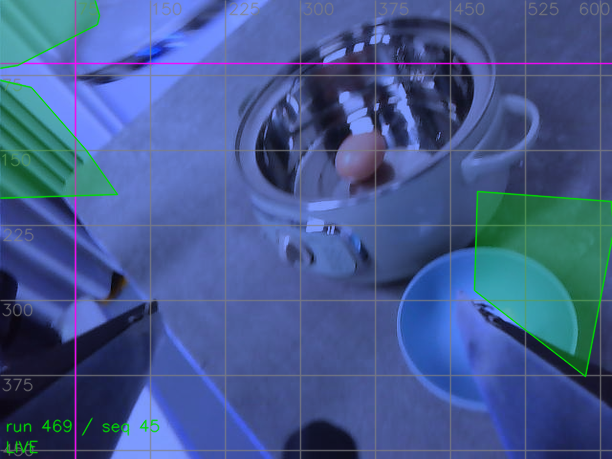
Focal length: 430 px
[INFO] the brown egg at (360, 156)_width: 5.8 cm.
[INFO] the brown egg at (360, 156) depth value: 41.9 cm.
